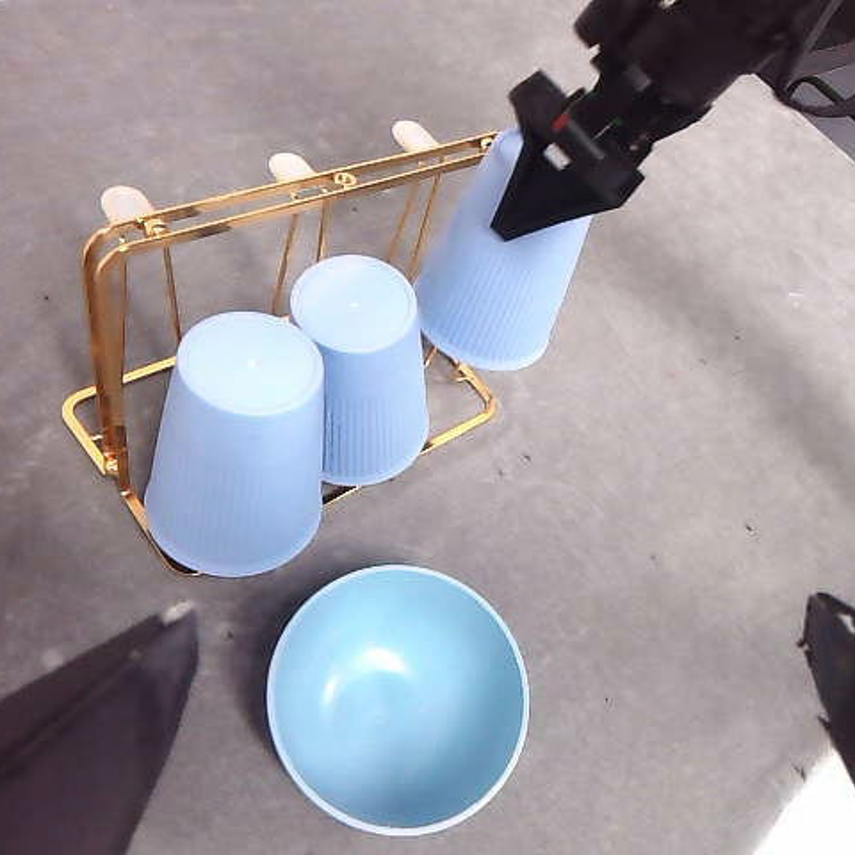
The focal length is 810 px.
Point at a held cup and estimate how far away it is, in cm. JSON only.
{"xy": [499, 275], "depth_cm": 40.9}
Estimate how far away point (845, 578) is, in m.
0.578
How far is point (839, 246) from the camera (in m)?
0.831
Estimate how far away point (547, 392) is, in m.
0.587
